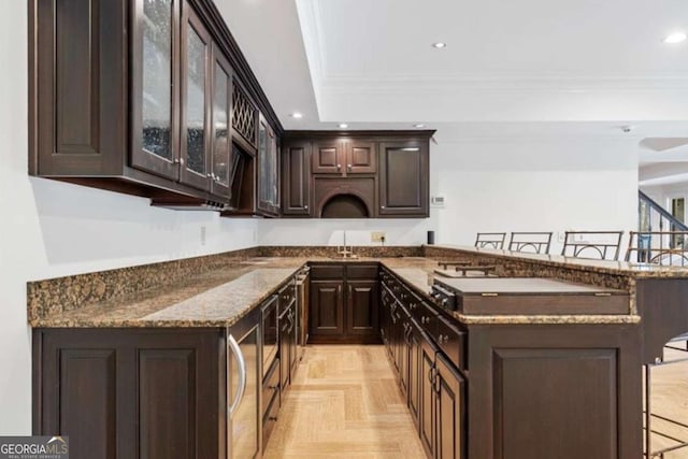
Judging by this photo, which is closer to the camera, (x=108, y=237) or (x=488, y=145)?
(x=108, y=237)

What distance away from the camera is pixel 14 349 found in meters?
1.20

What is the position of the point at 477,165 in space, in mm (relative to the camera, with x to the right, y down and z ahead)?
(1806, -870, 5254)

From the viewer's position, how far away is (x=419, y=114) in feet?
13.7

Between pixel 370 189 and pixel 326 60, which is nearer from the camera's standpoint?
pixel 326 60

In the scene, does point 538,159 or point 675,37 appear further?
point 538,159

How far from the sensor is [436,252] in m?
4.15

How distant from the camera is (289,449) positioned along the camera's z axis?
7.20 ft

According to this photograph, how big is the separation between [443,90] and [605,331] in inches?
130

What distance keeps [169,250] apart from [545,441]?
208 cm

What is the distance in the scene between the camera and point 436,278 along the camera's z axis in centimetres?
193

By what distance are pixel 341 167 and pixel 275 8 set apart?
2612 millimetres

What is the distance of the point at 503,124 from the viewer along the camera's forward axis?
4.24 m

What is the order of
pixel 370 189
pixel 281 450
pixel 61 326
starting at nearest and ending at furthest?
pixel 61 326, pixel 281 450, pixel 370 189

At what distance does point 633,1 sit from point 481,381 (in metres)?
3.01

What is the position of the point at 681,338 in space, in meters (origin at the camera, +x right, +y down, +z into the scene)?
(1.33, 0.43, 1.54)

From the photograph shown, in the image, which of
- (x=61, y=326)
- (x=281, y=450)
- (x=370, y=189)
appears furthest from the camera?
(x=370, y=189)

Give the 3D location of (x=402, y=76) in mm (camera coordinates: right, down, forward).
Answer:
(608, -1583, 4039)

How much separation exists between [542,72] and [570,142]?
5.23 ft

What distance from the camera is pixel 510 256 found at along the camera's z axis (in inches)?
90.7

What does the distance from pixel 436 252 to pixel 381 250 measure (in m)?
0.88

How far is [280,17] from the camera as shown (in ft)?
7.07

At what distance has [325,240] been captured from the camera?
16.2ft
